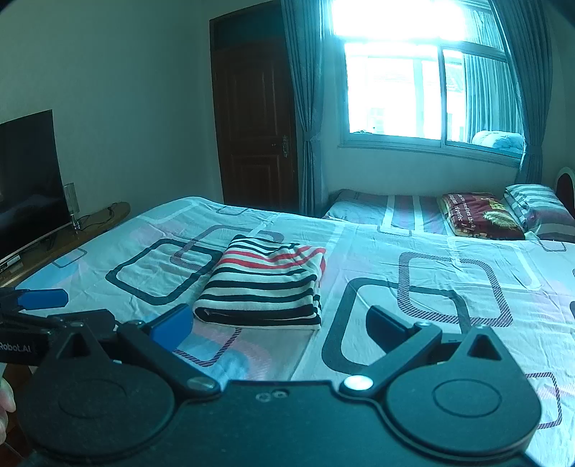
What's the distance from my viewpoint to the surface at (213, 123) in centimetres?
228 cm.
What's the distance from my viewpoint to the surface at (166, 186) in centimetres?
204 cm.
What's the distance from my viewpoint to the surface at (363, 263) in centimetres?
63 cm.
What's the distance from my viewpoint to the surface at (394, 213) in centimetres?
164 cm.
